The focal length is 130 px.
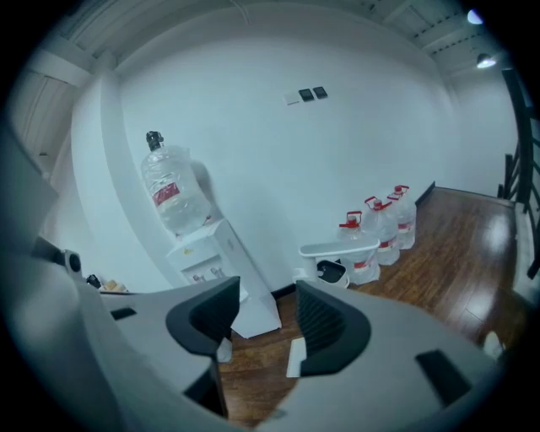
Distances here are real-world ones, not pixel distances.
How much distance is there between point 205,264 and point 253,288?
30.3cm

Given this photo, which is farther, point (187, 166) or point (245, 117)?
point (245, 117)

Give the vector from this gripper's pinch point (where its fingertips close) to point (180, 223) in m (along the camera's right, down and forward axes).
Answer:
(-0.424, -0.004, 0.437)

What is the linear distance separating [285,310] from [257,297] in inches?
15.70

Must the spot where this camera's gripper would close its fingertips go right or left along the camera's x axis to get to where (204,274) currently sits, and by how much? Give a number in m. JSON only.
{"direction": "left", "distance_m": 0.311}

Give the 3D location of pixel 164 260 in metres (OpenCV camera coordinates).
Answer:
(-0.649, 0.295, 0.637)

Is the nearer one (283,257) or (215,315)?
(215,315)

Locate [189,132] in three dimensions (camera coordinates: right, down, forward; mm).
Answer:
(-496, -501, 641)

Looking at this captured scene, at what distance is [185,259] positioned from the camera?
508 mm

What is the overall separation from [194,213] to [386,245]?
3.995 feet

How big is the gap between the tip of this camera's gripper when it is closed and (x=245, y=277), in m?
0.619

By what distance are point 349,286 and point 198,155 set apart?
136.6cm

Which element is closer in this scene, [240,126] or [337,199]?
[240,126]

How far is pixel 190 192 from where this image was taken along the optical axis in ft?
1.762

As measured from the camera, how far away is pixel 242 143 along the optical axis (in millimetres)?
699

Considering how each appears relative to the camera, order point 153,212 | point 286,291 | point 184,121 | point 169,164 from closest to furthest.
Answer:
point 169,164
point 184,121
point 153,212
point 286,291

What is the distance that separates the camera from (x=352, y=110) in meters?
0.707

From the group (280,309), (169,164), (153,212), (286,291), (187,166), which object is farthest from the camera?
(286,291)

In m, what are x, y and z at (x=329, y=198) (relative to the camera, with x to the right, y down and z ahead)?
(0.419, -0.099, 0.829)

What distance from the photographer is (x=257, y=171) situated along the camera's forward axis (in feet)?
2.449

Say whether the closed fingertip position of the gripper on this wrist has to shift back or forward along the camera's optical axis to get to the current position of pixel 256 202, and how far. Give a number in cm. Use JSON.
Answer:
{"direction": "forward", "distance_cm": 67.7}

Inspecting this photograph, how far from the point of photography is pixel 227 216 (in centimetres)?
78.2

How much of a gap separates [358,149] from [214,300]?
1123 millimetres

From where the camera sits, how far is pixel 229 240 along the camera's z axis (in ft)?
2.178

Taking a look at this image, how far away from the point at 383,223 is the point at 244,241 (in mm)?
960

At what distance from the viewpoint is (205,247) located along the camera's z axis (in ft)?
1.676

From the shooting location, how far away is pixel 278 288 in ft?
3.149
